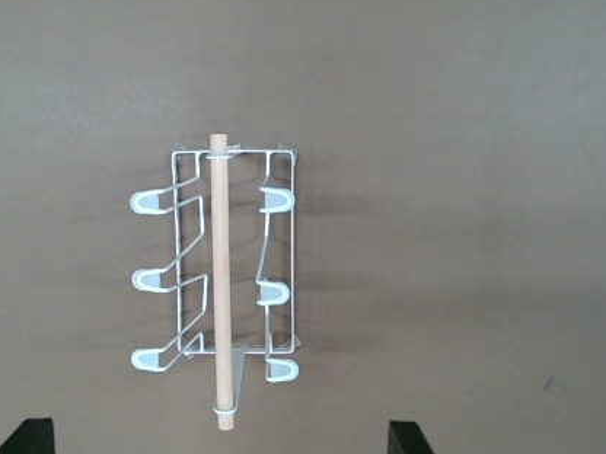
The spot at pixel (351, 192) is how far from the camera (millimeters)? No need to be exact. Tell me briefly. About 629 mm from the camera.
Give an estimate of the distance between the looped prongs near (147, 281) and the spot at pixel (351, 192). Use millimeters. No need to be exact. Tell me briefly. The distance is about 256 mm.
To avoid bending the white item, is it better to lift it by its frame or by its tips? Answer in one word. Frame
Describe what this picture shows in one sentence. A white wire rack with padded looped prongs and a light wooden rod lies on a plain grey-brown surface, with dark gripper tips at the bottom edge.
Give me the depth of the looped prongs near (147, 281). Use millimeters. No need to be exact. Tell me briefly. It's 474 mm away.
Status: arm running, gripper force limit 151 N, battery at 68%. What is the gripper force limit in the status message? 151 N
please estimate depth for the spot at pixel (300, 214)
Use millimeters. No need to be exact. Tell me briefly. 629 mm, roughly.
